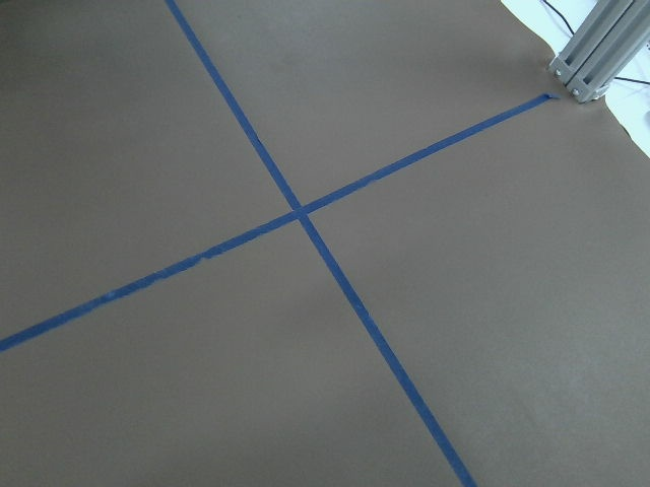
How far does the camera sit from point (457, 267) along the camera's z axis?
456 mm

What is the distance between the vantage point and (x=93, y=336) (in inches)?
15.30

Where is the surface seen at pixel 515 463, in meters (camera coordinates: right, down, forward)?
(0.156, 0.183, 0.387)

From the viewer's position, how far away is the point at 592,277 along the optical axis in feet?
1.540

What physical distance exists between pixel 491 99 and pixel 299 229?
0.943ft

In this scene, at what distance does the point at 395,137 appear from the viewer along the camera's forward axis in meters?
0.513

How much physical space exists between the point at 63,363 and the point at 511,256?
1.361 feet

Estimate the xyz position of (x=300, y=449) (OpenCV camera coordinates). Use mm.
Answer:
(-21, 165, 372)

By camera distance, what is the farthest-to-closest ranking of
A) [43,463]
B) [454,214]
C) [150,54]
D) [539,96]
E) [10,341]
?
[539,96]
[150,54]
[454,214]
[10,341]
[43,463]

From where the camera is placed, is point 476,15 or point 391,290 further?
point 476,15

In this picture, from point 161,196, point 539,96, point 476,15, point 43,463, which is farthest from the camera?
point 476,15

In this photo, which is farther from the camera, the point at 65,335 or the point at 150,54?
the point at 150,54

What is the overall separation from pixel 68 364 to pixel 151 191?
0.558 ft

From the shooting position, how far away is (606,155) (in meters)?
0.538

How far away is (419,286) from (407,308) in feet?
0.085

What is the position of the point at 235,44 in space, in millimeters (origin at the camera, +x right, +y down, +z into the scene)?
(-105, -229, 542)

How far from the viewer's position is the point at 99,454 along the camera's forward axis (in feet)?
1.160

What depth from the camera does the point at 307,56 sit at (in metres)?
0.548

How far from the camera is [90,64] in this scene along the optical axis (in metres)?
0.506

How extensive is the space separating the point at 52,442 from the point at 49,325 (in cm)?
9.3

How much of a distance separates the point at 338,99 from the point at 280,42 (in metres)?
0.105

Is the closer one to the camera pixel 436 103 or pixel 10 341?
pixel 10 341

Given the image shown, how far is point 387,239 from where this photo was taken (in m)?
0.459
